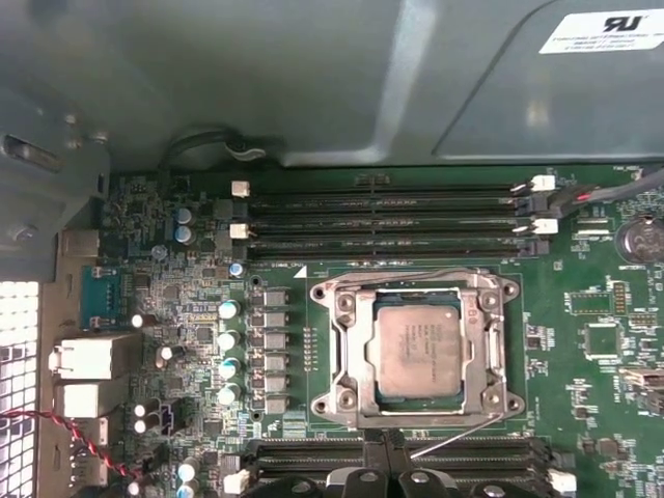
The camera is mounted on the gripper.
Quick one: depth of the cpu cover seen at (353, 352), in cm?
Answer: From where the picture was taken, the cpu cover seen at (353, 352) is about 19.7 cm away.
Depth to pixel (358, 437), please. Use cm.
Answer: The estimated depth of pixel (358, 437) from the camera is 19.8 cm.
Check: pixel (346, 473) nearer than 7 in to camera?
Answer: Yes.
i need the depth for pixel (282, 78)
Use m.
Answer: Along the camera's viewing axis, pixel (282, 78) is 0.131 m out.
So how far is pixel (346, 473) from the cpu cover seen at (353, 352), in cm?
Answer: The actual distance between pixel (346, 473) and the cpu cover seen at (353, 352) is close to 9.1 cm.
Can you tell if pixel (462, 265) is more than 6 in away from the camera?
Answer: Yes.
